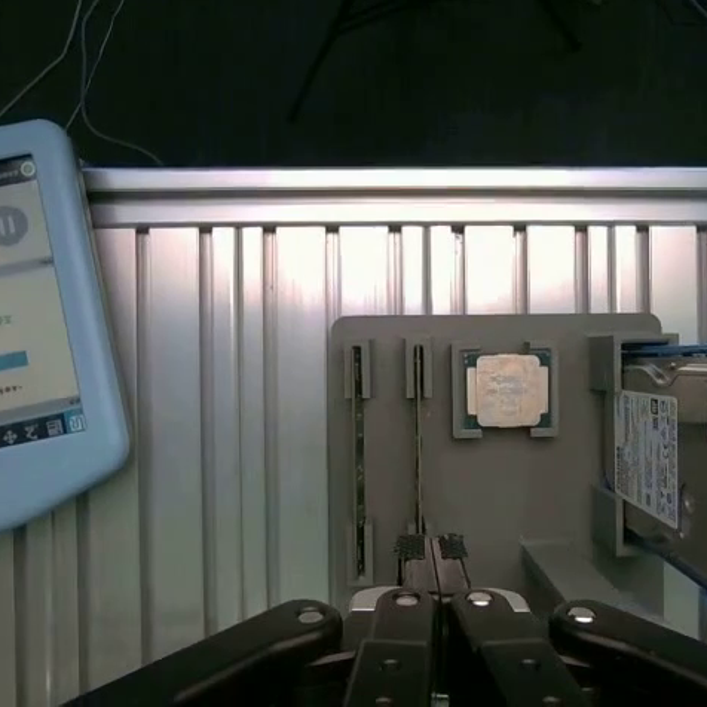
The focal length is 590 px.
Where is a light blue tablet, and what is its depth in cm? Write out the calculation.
Pixel: (24, 410)
Edge pixels: (26, 124), (26, 520)
Apparent span = 520 - 124 = 396 px
Actual span ~ 22.8 cm
Distance = focal length * actual span / apparent span = 590 * 22.8 / 396 = 34.0 cm
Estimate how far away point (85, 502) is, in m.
0.366
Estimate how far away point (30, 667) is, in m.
0.366
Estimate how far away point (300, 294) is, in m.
0.372
